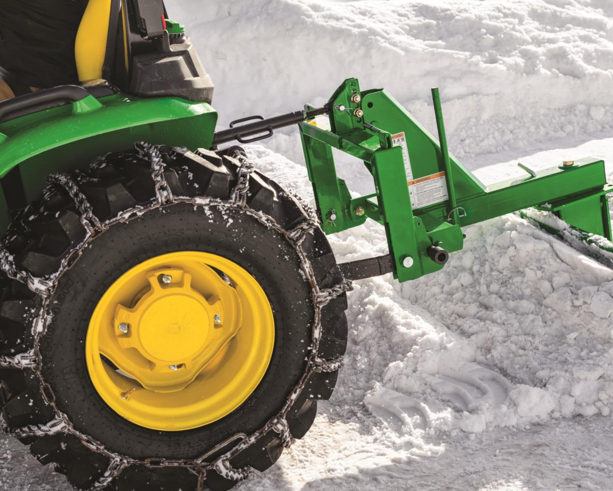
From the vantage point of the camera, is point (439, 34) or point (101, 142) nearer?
point (101, 142)

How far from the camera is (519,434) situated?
283cm

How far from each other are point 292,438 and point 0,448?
46.0 inches

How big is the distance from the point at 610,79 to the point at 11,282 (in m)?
5.08

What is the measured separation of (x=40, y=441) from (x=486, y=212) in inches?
80.0

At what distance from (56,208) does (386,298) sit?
5.41 feet

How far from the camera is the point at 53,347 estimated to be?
7.75 feet

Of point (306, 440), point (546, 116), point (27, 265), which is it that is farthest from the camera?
point (546, 116)

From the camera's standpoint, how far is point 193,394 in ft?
8.74

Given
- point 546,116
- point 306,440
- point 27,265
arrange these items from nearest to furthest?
point 27,265 → point 306,440 → point 546,116

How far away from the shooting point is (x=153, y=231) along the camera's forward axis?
2.38 meters

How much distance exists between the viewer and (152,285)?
2.51 metres

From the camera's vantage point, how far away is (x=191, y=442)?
101 inches

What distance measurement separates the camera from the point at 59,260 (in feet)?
7.55

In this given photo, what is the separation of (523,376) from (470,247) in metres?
0.80

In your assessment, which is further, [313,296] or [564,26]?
[564,26]

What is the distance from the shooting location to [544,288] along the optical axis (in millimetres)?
3429

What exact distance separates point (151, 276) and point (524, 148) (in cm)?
381

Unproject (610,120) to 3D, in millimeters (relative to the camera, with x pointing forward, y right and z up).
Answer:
(5875, 2260, 931)

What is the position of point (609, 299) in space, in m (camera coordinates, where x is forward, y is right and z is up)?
(3.16, 1.21, -0.22)

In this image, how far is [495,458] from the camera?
2.70 metres

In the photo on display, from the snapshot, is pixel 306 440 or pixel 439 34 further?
pixel 439 34

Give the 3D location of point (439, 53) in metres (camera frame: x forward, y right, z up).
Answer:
(6.24, 1.04, 1.51)
